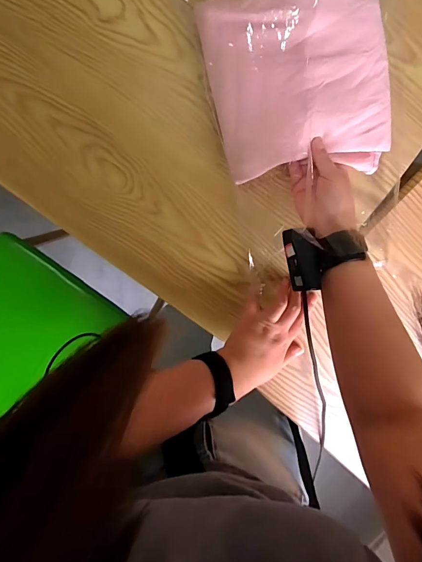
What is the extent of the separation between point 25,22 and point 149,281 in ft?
1.196

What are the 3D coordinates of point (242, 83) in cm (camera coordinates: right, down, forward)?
(3.4, -22.9, 36.8)

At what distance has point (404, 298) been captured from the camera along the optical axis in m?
0.486

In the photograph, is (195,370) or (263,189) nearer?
(195,370)

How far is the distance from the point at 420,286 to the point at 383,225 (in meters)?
0.108

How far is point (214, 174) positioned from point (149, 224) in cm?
11.2

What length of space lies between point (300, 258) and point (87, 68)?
1.176ft

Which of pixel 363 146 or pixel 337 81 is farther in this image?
pixel 363 146

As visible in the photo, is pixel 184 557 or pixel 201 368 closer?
pixel 184 557

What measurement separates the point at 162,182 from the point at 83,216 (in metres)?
0.113

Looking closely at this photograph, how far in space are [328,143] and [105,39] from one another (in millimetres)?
310

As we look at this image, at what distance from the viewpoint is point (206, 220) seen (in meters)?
0.477

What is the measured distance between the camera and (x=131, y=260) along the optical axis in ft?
1.683

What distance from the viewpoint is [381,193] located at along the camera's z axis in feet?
1.497

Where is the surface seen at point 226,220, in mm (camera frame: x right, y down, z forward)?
(22, -86, 471)

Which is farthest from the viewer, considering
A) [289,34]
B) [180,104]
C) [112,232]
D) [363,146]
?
[112,232]

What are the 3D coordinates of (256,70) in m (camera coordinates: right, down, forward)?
(0.050, -0.238, 0.356)

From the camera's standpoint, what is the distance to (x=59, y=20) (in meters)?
0.414

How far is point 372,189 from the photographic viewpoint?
0.457 meters

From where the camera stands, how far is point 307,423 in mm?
561

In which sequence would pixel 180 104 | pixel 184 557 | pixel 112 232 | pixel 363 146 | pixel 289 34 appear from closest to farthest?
1. pixel 184 557
2. pixel 289 34
3. pixel 363 146
4. pixel 180 104
5. pixel 112 232

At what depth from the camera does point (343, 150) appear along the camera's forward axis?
39.4 cm

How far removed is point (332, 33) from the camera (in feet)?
1.085
